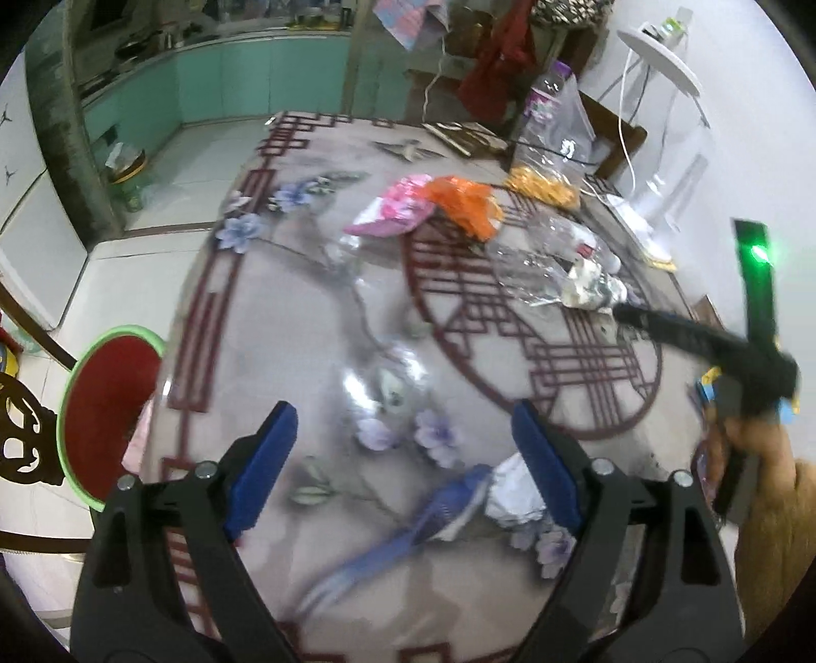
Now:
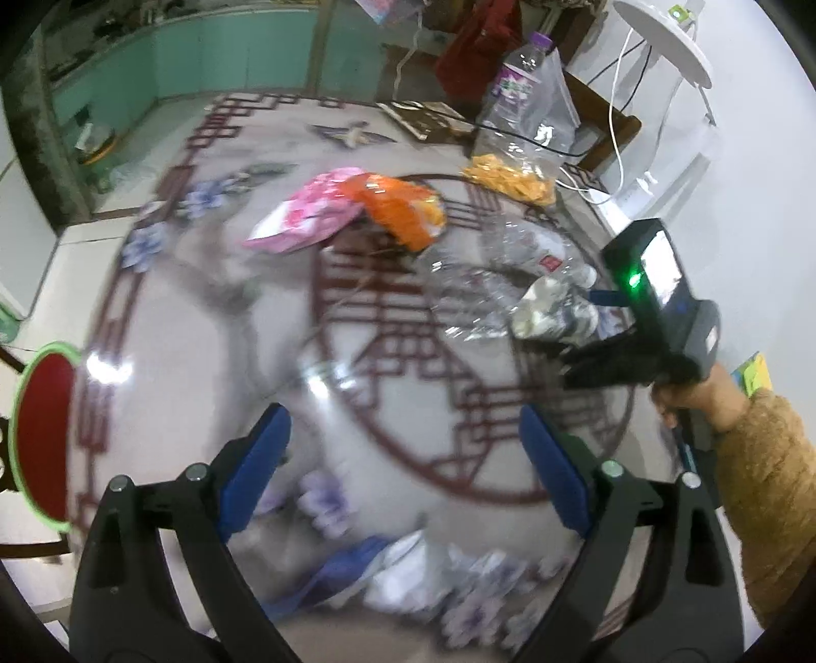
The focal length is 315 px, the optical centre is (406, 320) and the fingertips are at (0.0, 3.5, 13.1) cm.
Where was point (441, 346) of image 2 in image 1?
[511, 312]
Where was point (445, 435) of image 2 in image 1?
[524, 379]
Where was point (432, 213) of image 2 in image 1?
[497, 210]
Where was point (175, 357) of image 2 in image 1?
[287, 321]
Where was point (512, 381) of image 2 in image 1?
[567, 341]
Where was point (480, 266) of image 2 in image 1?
[531, 254]
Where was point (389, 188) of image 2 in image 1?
[467, 188]
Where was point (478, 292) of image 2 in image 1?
[534, 273]
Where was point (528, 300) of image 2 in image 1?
[571, 278]
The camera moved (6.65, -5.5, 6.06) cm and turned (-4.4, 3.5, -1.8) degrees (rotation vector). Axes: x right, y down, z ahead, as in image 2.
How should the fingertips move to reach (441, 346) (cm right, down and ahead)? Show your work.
Match in image 1: (511, 312)
Lens distortion: small
Corrected for the turn = (511, 312) rotated by (4.4, -3.5, 1.8) degrees = (491, 291)
Shift in y = 291 - 346 = -55 px
Pixels from centre = 291 - 320 = -29 px
Depth = (focal length · move down - pixels from centre · move ahead) / shift = (315 · (-5.5) - (-29) · 6.06) / (-55) = (-1732.5 - (-175.74)) / (-55) = -1556.76 / (-55) = 28.3 cm
Right of the camera = (x - centre x) · depth / focal length = (441 - 406) · 28.3 / 315 = 3.1 cm
Down from the camera = (y - centre y) · depth / focal length = (346 - 320) · 28.3 / 315 = 2.3 cm
Offset = (right, down, depth) - fingertips = (3.1, 2.3, 28.3) - (0.0, 3.5, 13.1) = (3.1, -1.2, 15.2) cm
Between the fingers? no
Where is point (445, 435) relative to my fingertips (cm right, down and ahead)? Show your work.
Match in image 1: (524, 379)
Lens distortion: small
Corrected for the turn = (524, 379) rotated by (4.4, -3.5, 1.8) degrees = (500, 357)
Shift in y = 357 - 435 = -78 px
Pixels from centre = 357 - 320 = 37 px
Depth = (focal length · move down - pixels from centre · move ahead) / shift = (315 · (-5.5) - 37 · 6.06) / (-78) = (-1732.5 - 224.22) / (-78) = -1956.72 / (-78) = 25.1 cm
Right of the camera ≈ 3.3 cm
Down from the camera ≈ 9.7 cm
Offset = (right, down, depth) - fingertips = (3.3, 9.7, 25.1) - (0.0, 3.5, 13.1) = (3.3, 6.2, 12.0) cm
Between the fingers? no
